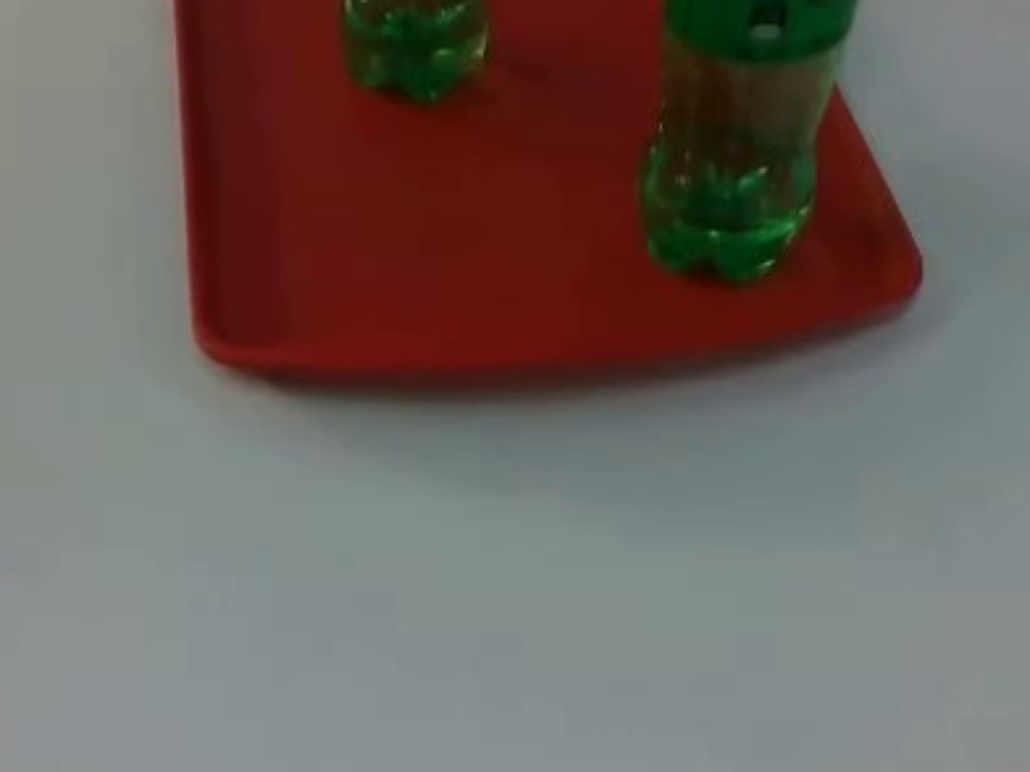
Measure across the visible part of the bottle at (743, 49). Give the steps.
Physical size ≈ 5.3 cm
Edges: (666, 39), (835, 61)
Size in the image = √((835 - 666)² + (61 - 39)²) = 170 px
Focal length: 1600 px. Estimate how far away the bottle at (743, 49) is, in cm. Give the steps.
Distance from the camera = focal length · physical size / size in the image = 1600 · 5.3 / 170 = 49.9 cm
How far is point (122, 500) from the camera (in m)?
0.517
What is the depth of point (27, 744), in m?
0.457
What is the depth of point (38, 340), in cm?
56.9
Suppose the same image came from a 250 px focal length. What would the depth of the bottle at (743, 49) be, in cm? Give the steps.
Distance from the camera = focal length · physical size / size in the image = 250 · 5.3 / 170 = 7.8 cm
